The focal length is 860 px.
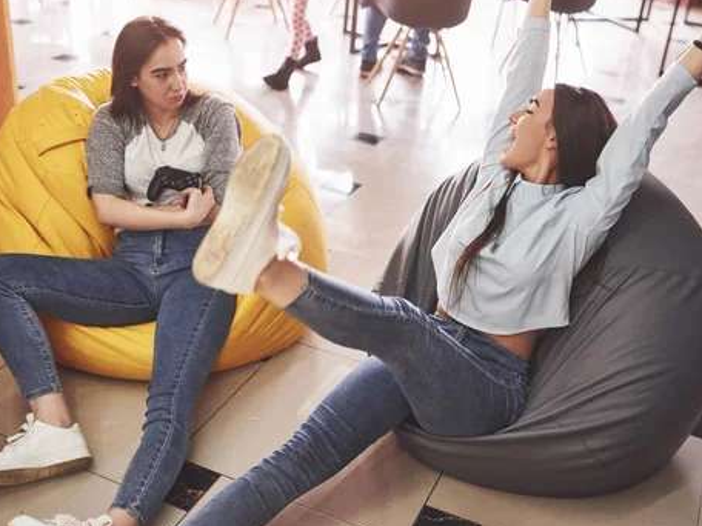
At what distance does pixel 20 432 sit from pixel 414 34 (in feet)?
13.7

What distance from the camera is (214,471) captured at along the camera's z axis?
207 centimetres

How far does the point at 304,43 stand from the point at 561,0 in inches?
60.8

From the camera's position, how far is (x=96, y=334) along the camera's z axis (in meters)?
2.25

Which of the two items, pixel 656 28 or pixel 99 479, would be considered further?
pixel 656 28

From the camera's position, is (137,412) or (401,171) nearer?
(137,412)

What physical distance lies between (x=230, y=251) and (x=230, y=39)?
4.88 m

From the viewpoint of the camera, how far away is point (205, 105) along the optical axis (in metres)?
2.33

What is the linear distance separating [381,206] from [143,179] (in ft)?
4.96

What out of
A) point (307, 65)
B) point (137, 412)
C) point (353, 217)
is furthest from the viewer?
point (307, 65)

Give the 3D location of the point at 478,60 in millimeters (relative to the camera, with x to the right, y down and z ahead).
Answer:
(878, -1399, 5993)

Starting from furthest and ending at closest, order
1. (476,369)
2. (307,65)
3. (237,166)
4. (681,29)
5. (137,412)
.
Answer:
1. (681,29)
2. (307,65)
3. (137,412)
4. (476,369)
5. (237,166)

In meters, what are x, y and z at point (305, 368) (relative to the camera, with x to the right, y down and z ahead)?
(-0.13, 0.31, 2.50)

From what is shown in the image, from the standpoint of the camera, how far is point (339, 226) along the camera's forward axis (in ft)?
11.2

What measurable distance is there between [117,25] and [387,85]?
2242 mm

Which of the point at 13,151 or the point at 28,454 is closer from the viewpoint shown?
the point at 28,454

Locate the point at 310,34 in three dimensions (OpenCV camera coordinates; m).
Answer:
(-0.25, -1.40, 5.31)

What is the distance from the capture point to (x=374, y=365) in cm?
202

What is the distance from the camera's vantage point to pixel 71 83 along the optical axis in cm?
260

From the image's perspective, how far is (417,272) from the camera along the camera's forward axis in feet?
7.68

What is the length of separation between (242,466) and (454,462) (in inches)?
20.2

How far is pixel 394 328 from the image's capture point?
1.65 meters

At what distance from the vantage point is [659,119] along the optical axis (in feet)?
6.04
